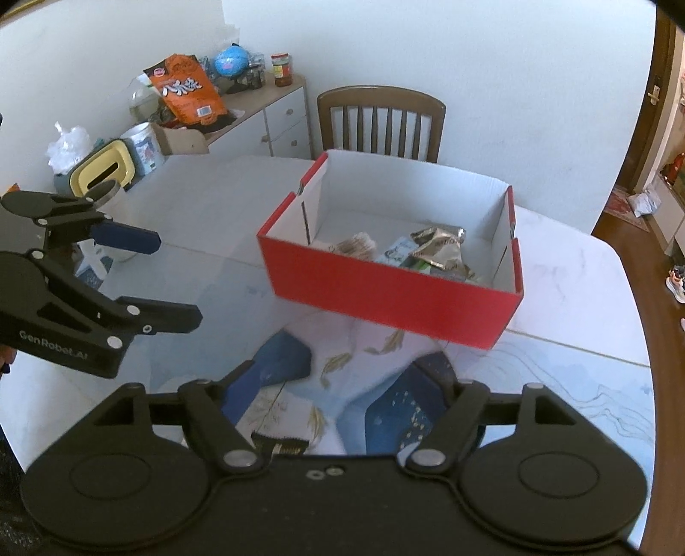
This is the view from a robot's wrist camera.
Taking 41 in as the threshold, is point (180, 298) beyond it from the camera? Nope
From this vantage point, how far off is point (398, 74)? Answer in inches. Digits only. 36.6
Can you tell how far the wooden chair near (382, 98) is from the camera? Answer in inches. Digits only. 37.8
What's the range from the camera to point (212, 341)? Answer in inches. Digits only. 14.9
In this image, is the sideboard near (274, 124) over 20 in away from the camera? Yep
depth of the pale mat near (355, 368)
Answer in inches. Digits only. 13.7
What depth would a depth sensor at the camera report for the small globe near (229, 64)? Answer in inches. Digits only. 37.6
